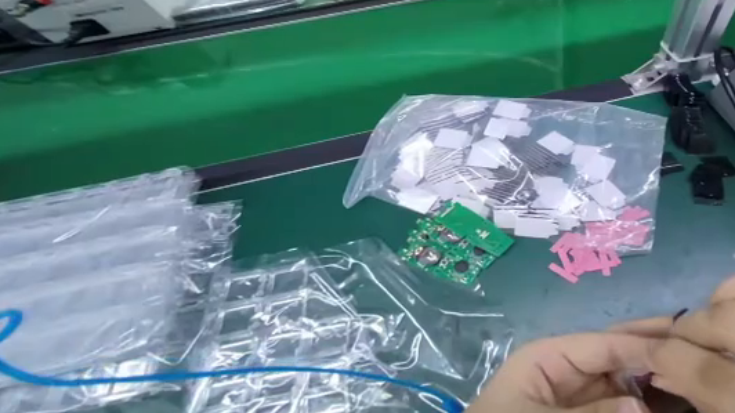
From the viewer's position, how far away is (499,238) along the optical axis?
387 millimetres

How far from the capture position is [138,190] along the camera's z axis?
49.4 centimetres

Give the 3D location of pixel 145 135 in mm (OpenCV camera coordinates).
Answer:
(-285, -136, 714)

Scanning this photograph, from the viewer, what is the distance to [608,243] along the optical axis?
0.355 meters

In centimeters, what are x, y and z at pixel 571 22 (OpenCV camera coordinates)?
(34.4, -42.7, 66.2)

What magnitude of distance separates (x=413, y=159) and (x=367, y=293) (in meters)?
0.153

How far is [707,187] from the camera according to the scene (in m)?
0.337

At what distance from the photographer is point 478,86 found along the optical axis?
1.101 m

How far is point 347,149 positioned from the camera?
1.802ft

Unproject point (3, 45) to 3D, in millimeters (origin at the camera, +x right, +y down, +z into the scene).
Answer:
(-528, -334, 818)

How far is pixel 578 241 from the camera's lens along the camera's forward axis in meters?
0.364

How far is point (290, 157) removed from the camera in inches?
21.78

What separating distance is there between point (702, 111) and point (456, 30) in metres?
0.556

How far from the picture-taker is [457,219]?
1.330 feet

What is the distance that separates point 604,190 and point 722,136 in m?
0.146
